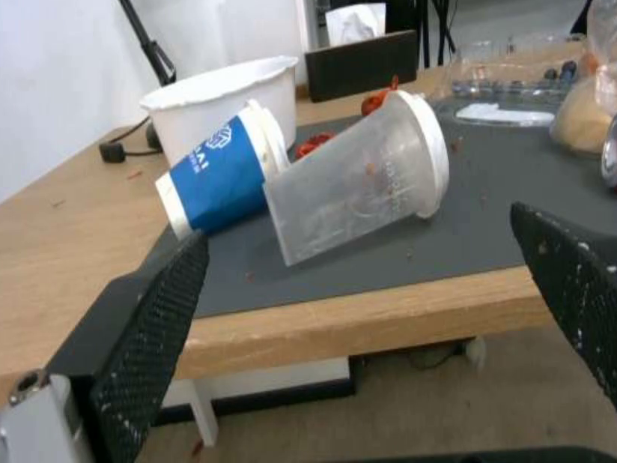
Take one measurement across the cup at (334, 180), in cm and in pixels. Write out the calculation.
Actual span: about 14.8 cm
Opposite edges: (268, 204), (445, 142)
Apparent span = sqrt((445 - 268)^2 + (204 - 142)^2) = 188 px
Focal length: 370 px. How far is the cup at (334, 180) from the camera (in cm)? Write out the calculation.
Distance from the camera = focal length * actual span / apparent span = 370 * 14.8 / 188 = 29.1 cm
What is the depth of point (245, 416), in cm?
121.0
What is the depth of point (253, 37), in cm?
79.0
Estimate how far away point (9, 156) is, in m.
0.91
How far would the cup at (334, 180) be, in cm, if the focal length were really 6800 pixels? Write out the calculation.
Distance from the camera = focal length * actual span / apparent span = 6800 * 14.8 / 188 = 535.3 cm
